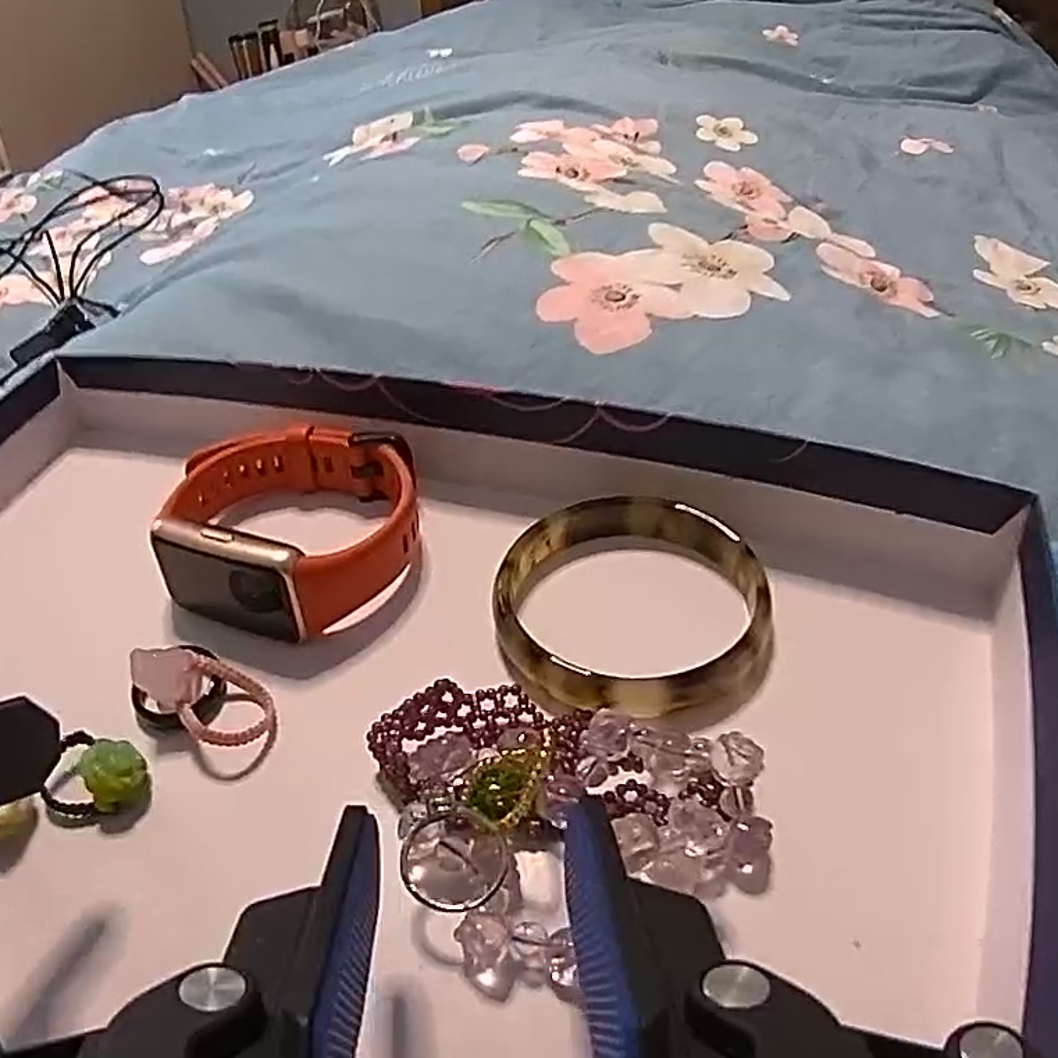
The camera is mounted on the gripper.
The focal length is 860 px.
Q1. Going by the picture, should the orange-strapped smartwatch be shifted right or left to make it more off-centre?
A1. left

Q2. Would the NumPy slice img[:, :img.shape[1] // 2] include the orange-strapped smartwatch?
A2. yes

